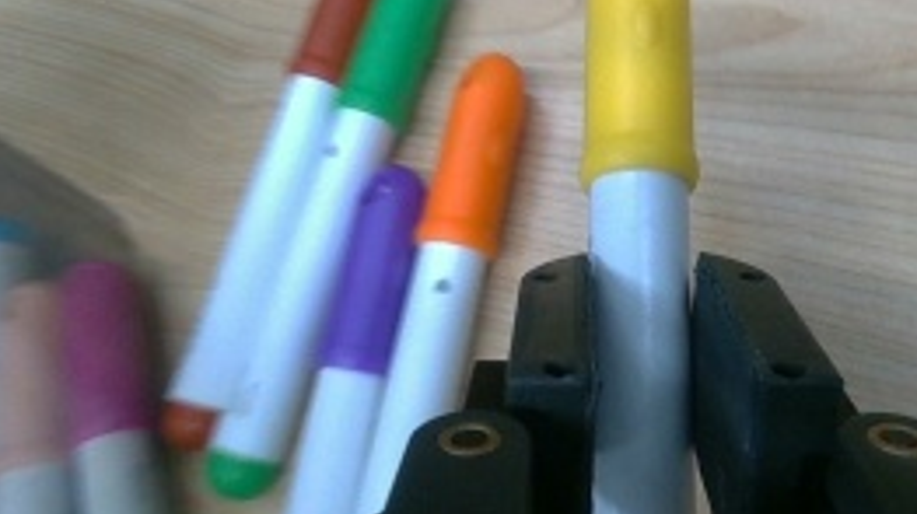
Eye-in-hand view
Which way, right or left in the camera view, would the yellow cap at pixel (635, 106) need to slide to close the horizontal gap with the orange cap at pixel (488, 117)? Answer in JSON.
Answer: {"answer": "left"}
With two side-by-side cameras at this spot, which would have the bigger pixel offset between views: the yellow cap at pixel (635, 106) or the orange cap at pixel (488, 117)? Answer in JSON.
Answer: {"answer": "the yellow cap"}
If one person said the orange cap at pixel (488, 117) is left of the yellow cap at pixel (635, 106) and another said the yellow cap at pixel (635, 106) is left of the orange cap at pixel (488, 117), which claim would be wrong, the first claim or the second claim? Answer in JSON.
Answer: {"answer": "the second claim"}
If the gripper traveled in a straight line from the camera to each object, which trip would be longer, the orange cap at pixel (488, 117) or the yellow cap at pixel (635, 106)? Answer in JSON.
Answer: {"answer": "the orange cap"}
